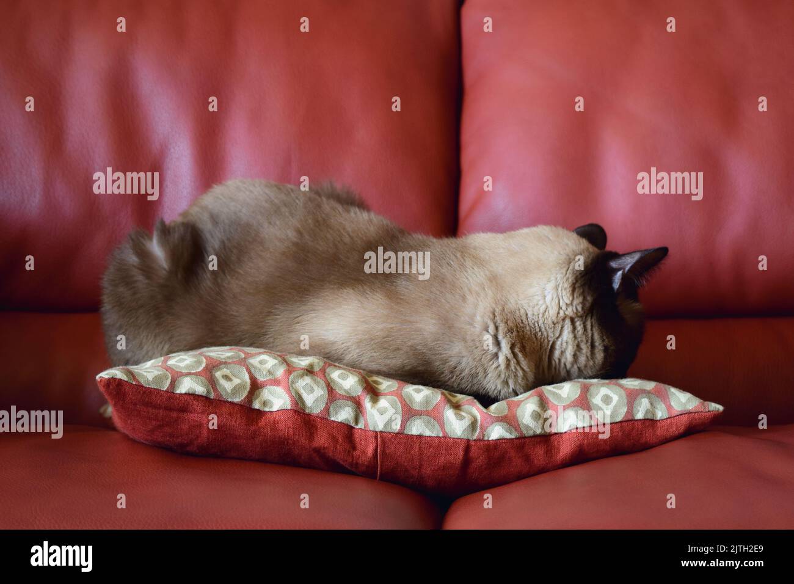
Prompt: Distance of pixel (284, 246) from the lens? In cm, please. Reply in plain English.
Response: 82.1 centimetres from the camera.

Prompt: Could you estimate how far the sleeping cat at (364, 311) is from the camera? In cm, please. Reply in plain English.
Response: Close to 78.5 centimetres.

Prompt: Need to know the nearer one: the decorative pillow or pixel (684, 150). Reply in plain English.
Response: Should be the decorative pillow.

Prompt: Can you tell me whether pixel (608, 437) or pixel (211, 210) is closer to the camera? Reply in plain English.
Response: Looks like pixel (608, 437).

